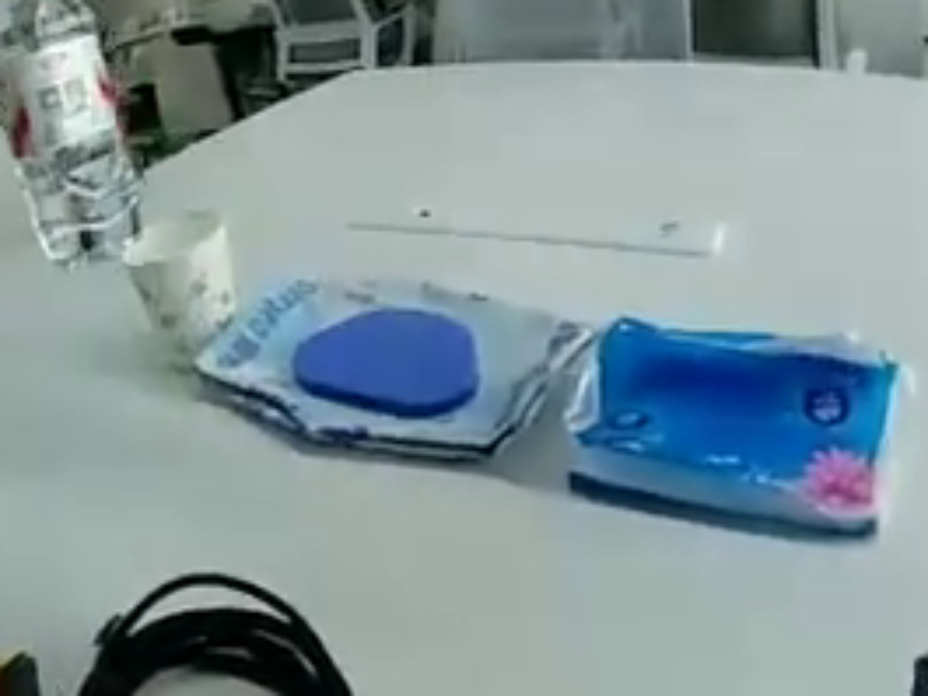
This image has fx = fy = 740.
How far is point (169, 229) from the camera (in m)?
0.465
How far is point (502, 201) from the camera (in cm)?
61.9
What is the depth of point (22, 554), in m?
0.334
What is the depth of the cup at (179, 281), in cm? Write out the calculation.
Actual size: about 7.0 cm
Endpoints: (147, 314), (227, 234)
Apparent size = sqrt((227 - 147)^2 + (314 - 234)^2) = 113 px
Depth = focal length * actual size / apparent size = 740 * 7.0 / 113 = 45.8 cm
